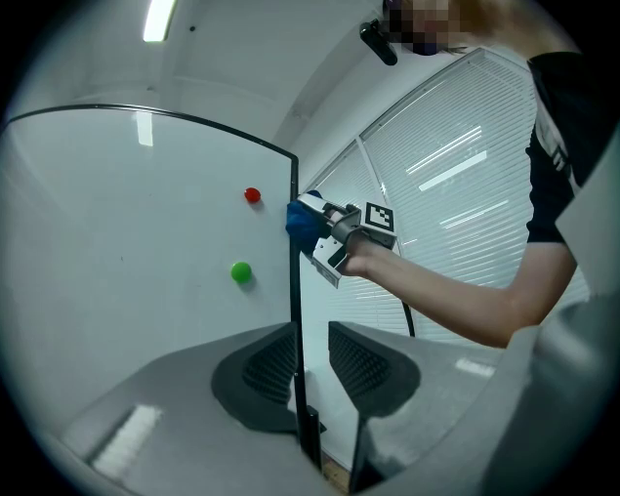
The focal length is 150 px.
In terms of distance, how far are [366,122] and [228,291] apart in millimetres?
1290

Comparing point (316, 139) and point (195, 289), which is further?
point (316, 139)

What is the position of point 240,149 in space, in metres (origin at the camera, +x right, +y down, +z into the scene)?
(-0.129, -0.182, 0.230)

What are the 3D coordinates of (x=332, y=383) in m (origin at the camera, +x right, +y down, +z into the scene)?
(0.150, 0.930, 0.795)

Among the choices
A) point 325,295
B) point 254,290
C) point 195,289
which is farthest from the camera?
point 325,295

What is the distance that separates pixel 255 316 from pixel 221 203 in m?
0.171

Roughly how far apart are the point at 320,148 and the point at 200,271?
1558 mm

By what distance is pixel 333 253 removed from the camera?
0.740 ft

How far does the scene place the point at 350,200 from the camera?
0.913 meters

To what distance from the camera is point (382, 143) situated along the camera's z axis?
2.382ft

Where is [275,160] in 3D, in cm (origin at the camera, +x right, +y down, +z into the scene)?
(-6.9, -17.6, 26.8)

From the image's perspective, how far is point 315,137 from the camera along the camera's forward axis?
142.7 cm

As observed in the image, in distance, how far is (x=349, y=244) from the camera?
227 mm

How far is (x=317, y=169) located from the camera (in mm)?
1289

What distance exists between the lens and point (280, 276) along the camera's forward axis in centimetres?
21.9

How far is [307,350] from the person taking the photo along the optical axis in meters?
1.078

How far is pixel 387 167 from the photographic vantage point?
0.699 meters

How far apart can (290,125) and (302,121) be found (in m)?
0.167

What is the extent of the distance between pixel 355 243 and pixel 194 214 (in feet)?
0.793

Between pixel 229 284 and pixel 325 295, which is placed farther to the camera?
pixel 325 295

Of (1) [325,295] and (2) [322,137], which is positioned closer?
(1) [325,295]

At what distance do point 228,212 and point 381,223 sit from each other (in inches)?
9.28

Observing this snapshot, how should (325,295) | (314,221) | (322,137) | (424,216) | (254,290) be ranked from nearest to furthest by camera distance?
(254,290)
(314,221)
(424,216)
(325,295)
(322,137)
